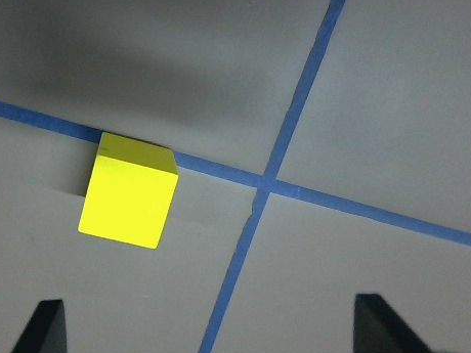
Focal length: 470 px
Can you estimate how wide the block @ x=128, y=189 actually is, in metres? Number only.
0.049
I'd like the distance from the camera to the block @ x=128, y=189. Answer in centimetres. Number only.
27.5
